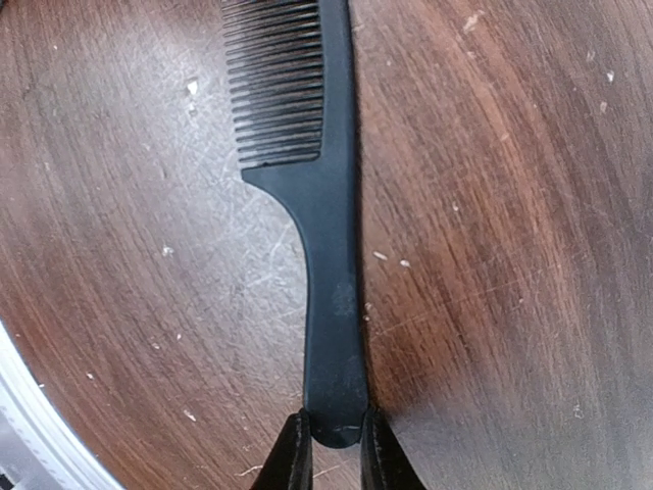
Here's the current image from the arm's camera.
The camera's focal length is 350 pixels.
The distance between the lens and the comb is 0.07 m.
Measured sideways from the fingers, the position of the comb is 0.01 m left.
